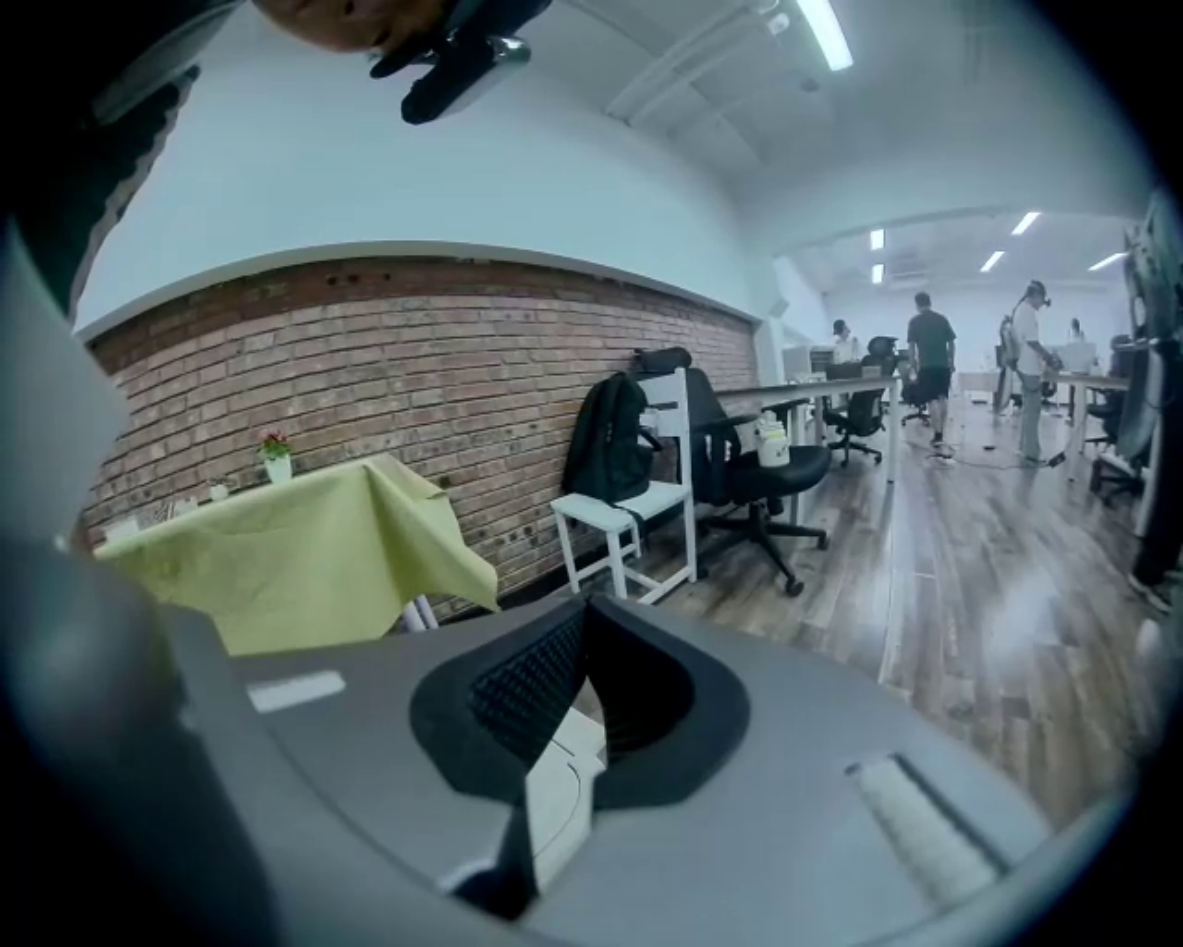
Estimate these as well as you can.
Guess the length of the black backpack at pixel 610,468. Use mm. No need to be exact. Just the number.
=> 465
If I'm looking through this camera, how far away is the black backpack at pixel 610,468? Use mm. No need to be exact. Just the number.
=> 983
